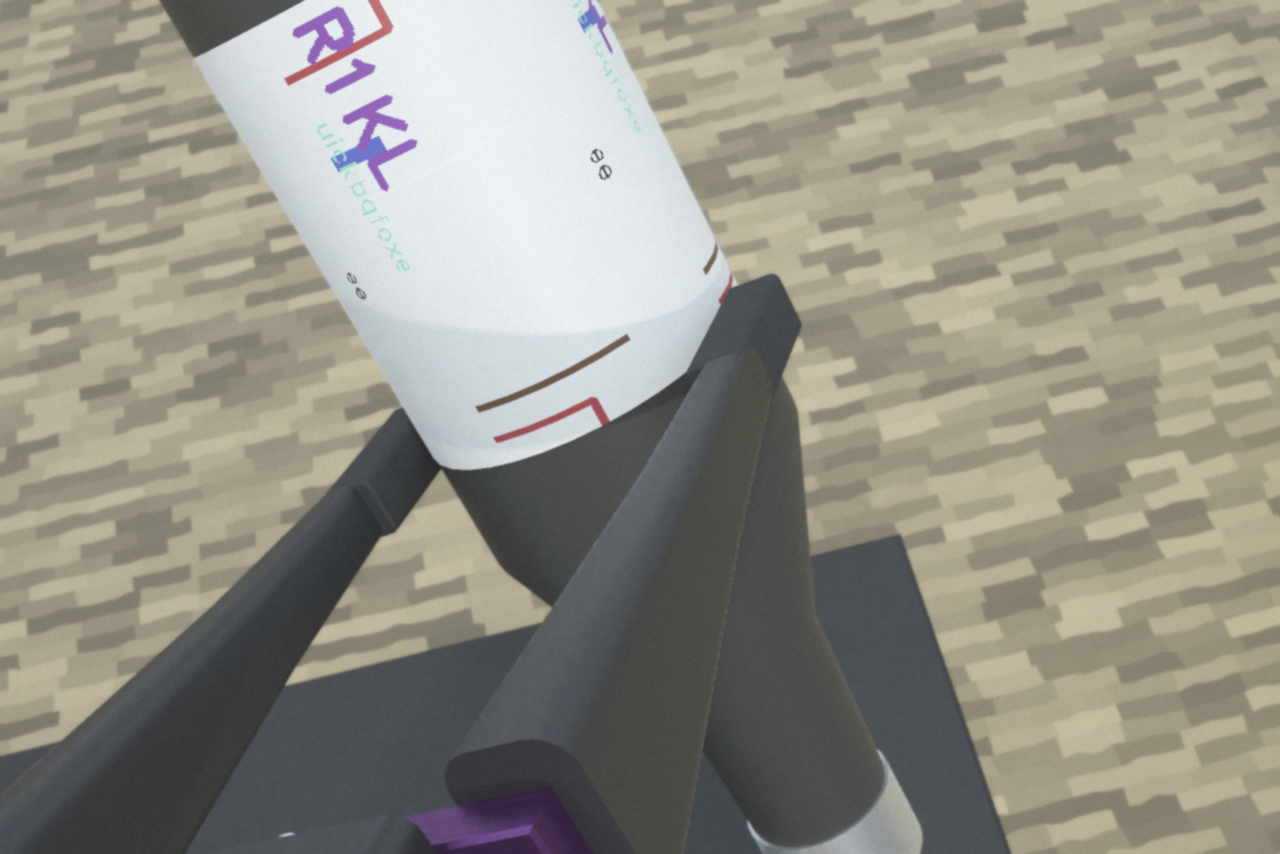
I'd like the distance from the camera to the spot at 794,481. -> 10.2in
is the spot at 59,269 further away than 33in from cam -> yes
Compute the depth of the spot at 139,18 in camera coordinates. -> 73.0in
Which is nearer in depth, the spot at 751,64 or the spot at 429,47? -> the spot at 429,47
closer one? the spot at 674,527 / the spot at 391,444 -> the spot at 674,527
What's the 3D distance the spot at 674,527 to the spot at 391,444? -> 3.8in
